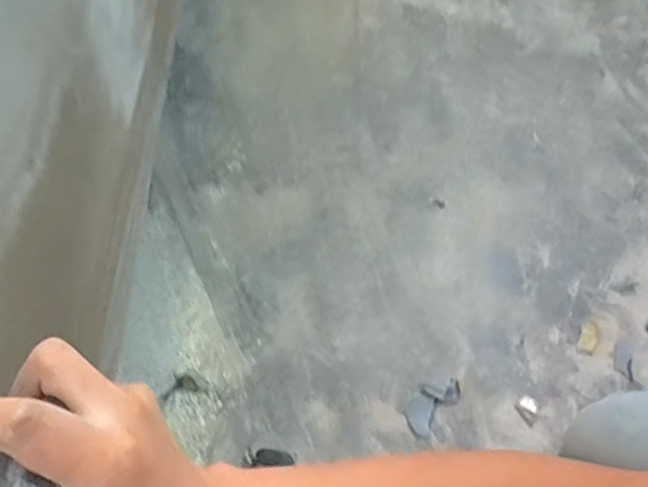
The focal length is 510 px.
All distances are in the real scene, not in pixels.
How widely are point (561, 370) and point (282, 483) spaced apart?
664mm

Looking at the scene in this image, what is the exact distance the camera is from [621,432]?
0.418 meters

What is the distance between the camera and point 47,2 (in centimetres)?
39.8

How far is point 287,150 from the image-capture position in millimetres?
1045

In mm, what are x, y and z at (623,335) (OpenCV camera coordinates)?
(503, 154, 861)

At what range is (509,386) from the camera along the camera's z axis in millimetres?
803

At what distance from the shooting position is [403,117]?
108.9cm

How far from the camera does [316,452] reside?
28.98 inches

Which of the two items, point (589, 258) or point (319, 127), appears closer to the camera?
point (589, 258)

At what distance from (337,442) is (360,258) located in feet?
1.049

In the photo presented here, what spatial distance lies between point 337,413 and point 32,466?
60.1 centimetres

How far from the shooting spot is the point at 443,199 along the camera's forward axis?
3.275ft

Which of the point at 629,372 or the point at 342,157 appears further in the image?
the point at 342,157

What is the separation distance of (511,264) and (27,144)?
2.601 feet

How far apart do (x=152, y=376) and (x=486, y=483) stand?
60.1 cm

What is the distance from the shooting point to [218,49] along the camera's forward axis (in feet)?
4.012

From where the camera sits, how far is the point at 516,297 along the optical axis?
2.923 feet

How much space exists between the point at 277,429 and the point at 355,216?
1.315 feet

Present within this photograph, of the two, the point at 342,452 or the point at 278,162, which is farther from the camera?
the point at 278,162

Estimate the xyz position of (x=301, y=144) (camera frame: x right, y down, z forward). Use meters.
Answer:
(-0.046, -0.203, 1.047)

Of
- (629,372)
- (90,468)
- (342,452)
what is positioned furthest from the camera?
(629,372)

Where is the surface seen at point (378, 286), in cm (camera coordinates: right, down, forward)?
(9.4, 7.5, 88.5)

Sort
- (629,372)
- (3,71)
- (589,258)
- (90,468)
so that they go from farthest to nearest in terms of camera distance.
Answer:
(589,258), (629,372), (3,71), (90,468)
